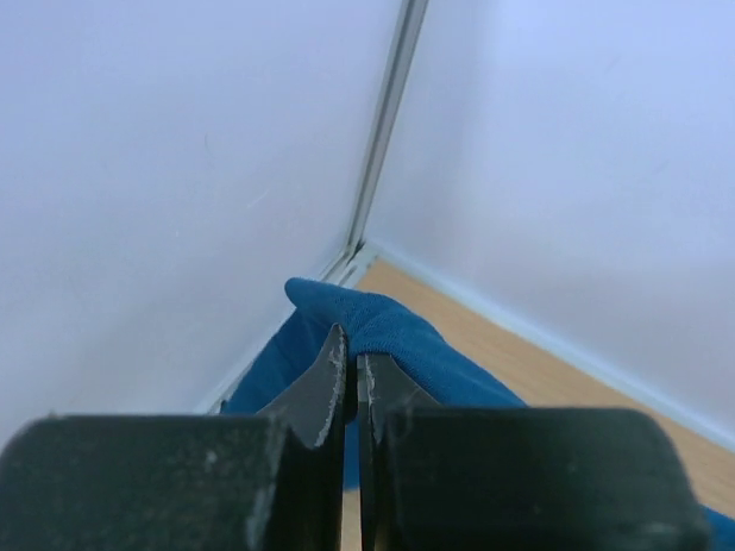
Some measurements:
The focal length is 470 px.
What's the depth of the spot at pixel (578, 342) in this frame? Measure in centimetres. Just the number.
86.4
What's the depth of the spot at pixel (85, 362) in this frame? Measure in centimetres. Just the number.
41.0
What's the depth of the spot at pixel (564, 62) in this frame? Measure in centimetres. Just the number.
60.1
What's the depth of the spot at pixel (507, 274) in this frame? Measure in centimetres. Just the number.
85.0
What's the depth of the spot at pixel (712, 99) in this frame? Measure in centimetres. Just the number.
55.0
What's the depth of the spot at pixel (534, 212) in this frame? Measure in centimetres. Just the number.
75.0
